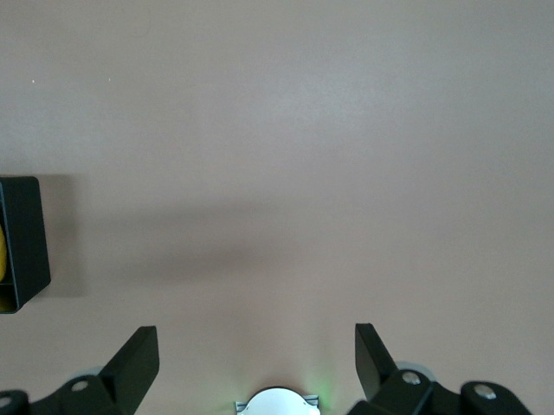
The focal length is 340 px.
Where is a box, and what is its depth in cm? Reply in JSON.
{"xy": [21, 242], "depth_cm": 57.3}
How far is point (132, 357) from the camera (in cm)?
12.4
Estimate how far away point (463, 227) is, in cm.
67.0
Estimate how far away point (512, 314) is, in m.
0.706
